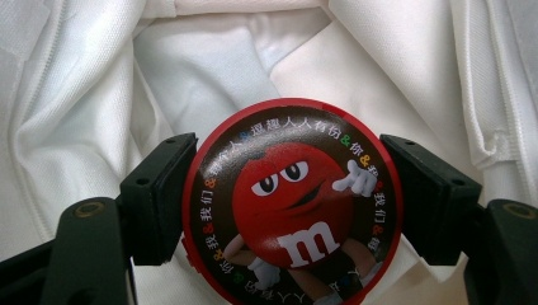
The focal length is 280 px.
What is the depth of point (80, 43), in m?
0.126
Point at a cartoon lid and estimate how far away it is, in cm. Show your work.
Pixel: (292, 206)
Edges: (183, 201), (400, 201)
Size in the image = 400 - 183 = 217 px
True size: about 5.7 cm
Depth = focal length * true size / size in the image = 280 * 5.7 / 217 = 7.4 cm
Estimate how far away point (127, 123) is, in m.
0.138
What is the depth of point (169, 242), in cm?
7.3
